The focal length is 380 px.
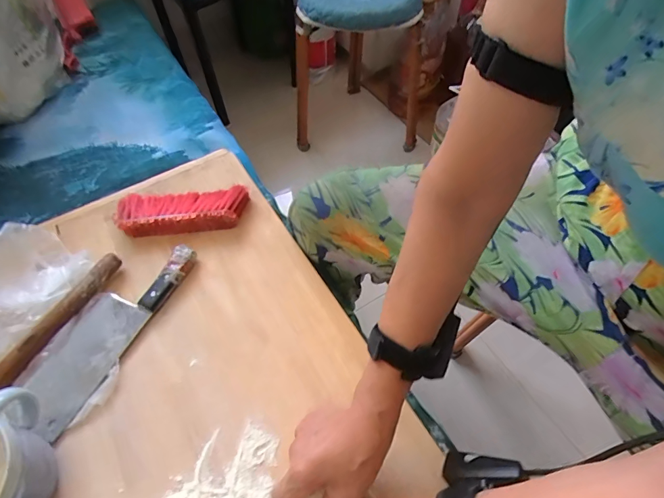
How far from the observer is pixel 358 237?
18.94 inches

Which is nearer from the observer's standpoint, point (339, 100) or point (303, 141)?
point (303, 141)

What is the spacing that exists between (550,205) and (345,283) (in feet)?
0.963

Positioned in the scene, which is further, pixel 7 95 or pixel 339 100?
pixel 339 100

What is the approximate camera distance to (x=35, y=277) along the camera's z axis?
21.03 inches

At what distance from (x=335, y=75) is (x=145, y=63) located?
2.767 ft

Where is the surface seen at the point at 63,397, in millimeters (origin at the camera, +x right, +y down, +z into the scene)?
(-317, 176, 454)

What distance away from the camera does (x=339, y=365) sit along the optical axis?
18.09 inches

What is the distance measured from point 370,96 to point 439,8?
33.7 cm

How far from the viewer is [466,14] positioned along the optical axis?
3.705ft

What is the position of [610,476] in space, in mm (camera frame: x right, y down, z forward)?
(182, 148, 251)

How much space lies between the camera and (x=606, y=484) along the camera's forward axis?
0.810ft

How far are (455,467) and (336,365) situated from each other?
16.3 cm

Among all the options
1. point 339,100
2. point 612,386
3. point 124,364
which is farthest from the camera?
point 339,100

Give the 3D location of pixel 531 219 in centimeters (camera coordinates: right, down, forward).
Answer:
(22.2, -3.3, 42.9)

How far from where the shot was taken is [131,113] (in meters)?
0.758

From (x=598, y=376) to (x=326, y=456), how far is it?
0.270m

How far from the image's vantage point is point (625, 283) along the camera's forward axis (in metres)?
0.348

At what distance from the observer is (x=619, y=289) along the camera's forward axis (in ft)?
1.162

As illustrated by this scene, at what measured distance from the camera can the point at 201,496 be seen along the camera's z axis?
15.78 inches

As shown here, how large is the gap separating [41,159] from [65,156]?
4.2cm

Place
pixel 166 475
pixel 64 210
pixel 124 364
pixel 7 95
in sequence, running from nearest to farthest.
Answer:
pixel 166 475 → pixel 124 364 → pixel 64 210 → pixel 7 95

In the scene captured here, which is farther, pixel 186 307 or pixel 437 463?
pixel 186 307
